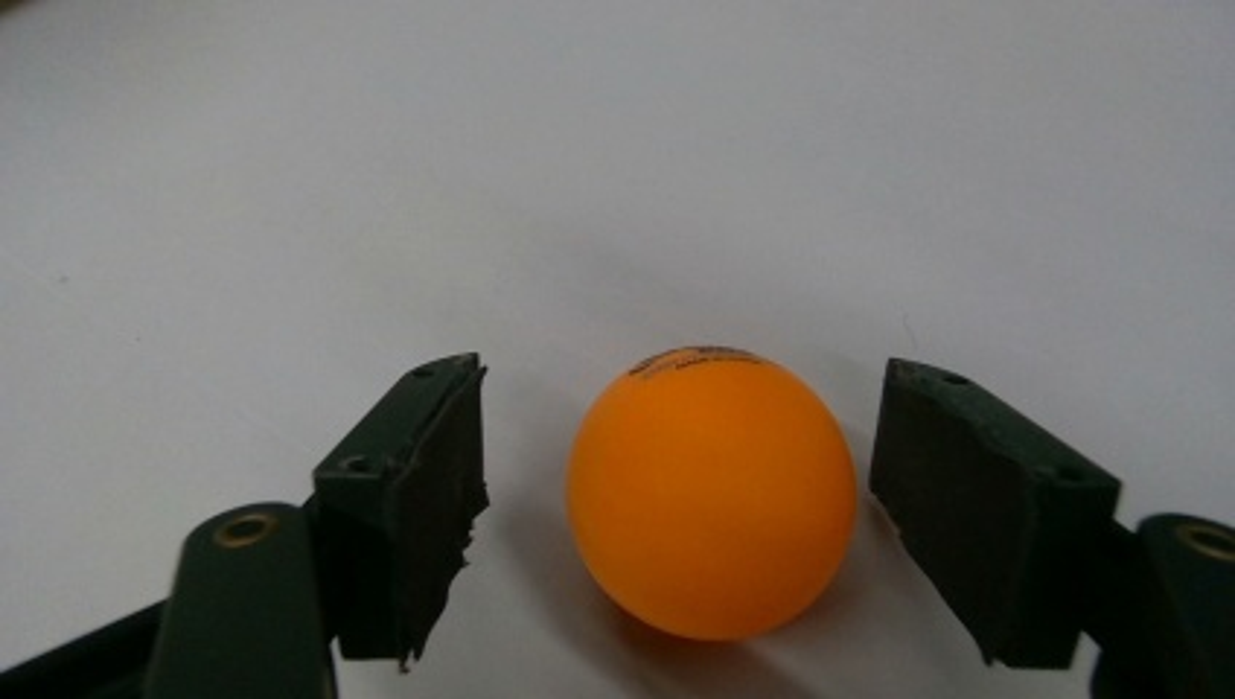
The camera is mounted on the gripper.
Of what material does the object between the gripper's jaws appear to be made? It appears to be made of smooth plastic.
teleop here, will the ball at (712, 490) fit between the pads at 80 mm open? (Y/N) Y
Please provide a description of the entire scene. An orange ball with dark printed markings near its top rests on a plain, whitish surface. Two dark gripper jaws with rough inner edges extend from the lower part of the view, one on either side of the ball. No other sizeable objects are clearly visible on the surface.
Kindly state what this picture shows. The picture shows an orange ball on a pale surface, positioned between the two dark jaws of an open gripper.
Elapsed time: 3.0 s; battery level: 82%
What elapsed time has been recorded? The recorded elapsed time is 3.0 s.
